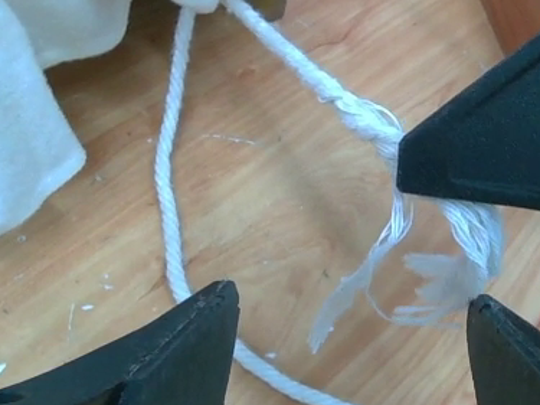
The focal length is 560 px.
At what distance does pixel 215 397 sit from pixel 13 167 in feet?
0.340

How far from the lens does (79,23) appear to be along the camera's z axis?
0.673ft

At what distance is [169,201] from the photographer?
253mm

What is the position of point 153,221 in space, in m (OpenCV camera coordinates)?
(-0.050, 0.008, 0.253)

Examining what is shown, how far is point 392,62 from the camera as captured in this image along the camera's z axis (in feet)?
1.042

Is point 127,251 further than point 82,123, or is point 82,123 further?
point 82,123

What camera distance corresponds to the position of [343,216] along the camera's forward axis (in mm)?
265

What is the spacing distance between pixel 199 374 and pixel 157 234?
139mm

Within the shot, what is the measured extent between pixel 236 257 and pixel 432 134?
0.481 ft

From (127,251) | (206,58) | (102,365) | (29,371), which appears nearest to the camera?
(102,365)

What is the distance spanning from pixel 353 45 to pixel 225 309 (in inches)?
8.73

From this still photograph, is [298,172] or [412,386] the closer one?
[412,386]

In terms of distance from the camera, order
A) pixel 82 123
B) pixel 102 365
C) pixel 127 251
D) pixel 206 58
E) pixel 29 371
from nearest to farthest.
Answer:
pixel 102 365 < pixel 29 371 < pixel 127 251 < pixel 82 123 < pixel 206 58

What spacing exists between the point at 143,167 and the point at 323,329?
4.29 inches

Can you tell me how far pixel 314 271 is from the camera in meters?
0.250

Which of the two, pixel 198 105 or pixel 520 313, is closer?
pixel 520 313

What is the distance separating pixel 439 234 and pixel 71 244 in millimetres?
165

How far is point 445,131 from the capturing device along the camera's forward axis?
0.374ft

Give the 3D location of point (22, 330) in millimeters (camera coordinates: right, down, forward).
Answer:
(-93, 49, 224)

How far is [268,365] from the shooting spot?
22.5 cm

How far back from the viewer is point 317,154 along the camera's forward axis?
280 millimetres

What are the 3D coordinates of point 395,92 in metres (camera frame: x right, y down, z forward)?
(0.069, -0.060, 0.307)

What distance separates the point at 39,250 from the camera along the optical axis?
241 millimetres
